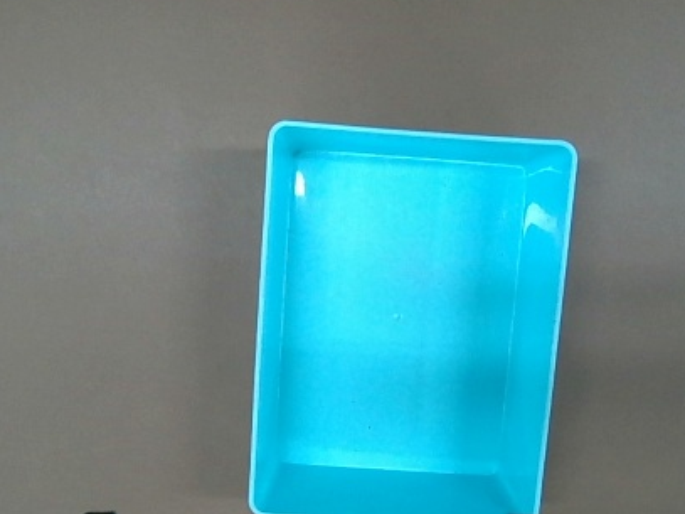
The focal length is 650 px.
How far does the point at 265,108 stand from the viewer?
2.004 ft

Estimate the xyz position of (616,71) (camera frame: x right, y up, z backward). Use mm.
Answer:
(255, 171, -613)

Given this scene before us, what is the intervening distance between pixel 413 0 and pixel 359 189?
0.177 metres

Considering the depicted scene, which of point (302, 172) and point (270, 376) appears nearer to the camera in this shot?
point (270, 376)

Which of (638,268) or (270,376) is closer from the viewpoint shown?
(270,376)

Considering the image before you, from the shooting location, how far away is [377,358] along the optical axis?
62.1cm

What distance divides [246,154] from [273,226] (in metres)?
0.103

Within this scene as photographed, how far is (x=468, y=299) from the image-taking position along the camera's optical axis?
0.620 m

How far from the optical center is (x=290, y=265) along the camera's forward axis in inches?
24.32

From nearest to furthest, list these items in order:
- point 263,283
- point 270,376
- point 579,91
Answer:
point 263,283, point 270,376, point 579,91

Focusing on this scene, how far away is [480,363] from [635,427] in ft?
0.553

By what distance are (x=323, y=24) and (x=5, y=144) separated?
312mm

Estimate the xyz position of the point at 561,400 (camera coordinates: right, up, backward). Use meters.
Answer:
(0.213, -0.140, -0.624)

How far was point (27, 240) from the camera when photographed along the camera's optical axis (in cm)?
61.4

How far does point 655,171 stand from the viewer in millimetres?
616

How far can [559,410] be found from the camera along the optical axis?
0.624 metres

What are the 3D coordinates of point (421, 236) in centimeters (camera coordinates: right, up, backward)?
(7.5, 1.8, -61.7)

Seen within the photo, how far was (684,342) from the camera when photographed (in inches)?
24.52

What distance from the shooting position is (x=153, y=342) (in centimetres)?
61.8

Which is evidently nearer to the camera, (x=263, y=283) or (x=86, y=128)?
(x=263, y=283)

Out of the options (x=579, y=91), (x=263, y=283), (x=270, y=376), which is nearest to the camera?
(x=263, y=283)

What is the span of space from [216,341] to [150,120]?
212 millimetres

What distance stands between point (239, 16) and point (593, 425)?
511 mm
